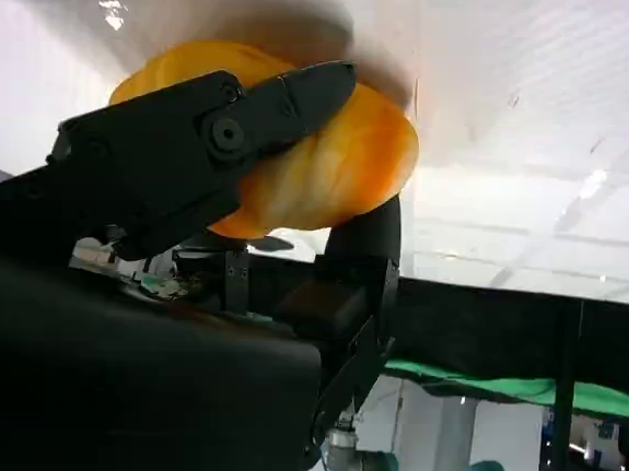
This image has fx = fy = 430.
How much farther away does point <488, 198> sit than point <84, 11>? No need to be exact. -> 0.06 meters
How much farther away does point <424, 419> sit than point <604, 97>? No need to be exact. -> 1.08 meters
How much farther away does point <594, 326> sit than point <620, 204>? No need to be exact. -> 0.42 meters
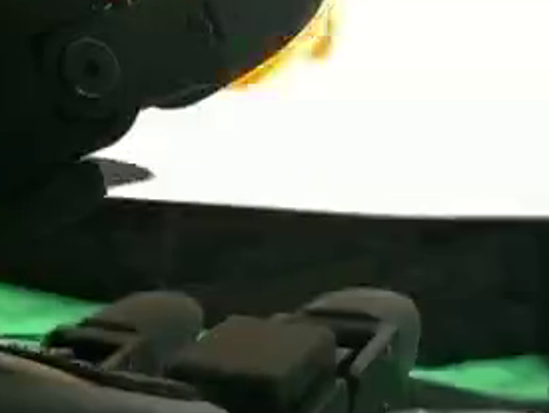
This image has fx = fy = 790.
How much farther away does point <226, 228> sit than point <336, 42>? No need to be exact. -> 0.52 meters
How much farther away does point <540, 262> sit than point <526, 216>? No need to be exact. -> 0.28 meters
How much farther away does point <222, 218> sit than point <432, 84>? No need to be exact. -> 0.50 meters
